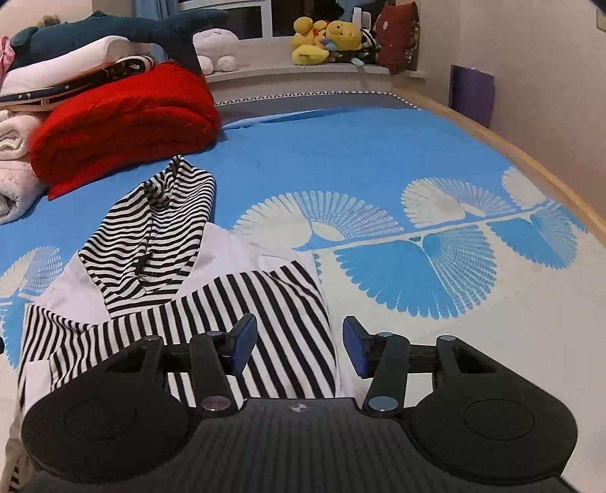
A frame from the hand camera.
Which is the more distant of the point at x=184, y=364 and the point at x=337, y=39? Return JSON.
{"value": "point at x=337, y=39"}

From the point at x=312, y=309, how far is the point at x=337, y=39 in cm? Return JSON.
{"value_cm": 123.2}

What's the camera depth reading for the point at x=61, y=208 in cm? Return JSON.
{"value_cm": 52.7}

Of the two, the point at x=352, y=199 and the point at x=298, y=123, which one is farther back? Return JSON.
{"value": "point at x=298, y=123"}

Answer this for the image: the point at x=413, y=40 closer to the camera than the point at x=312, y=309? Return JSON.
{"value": false}

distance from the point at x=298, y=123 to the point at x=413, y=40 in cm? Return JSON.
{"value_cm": 78.5}

